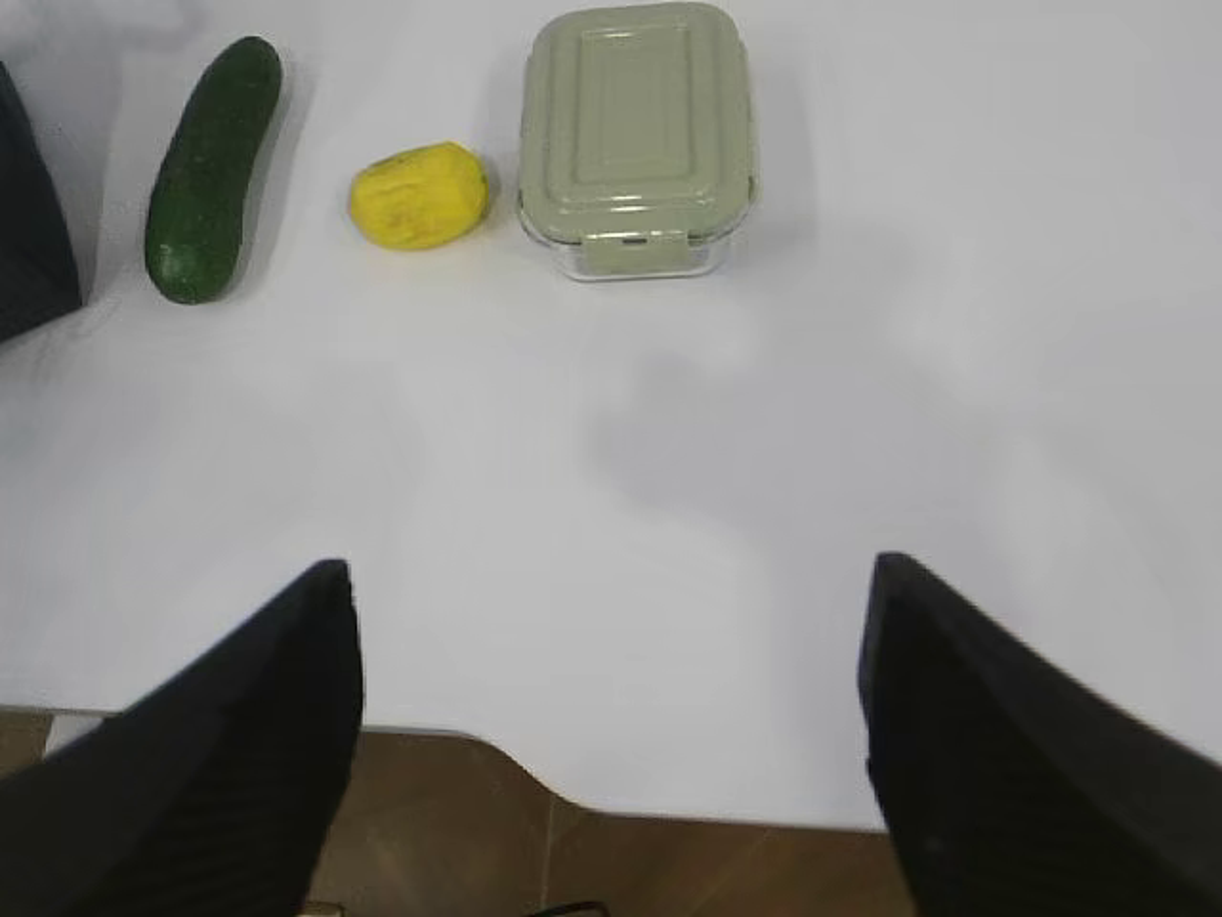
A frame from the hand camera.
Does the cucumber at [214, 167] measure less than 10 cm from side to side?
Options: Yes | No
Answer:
Yes
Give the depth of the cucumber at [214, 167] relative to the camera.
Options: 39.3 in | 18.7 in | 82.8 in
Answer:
18.7 in
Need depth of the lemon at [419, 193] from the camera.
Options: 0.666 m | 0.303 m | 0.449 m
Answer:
0.449 m
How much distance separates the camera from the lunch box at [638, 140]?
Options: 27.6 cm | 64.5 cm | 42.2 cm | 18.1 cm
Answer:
42.2 cm
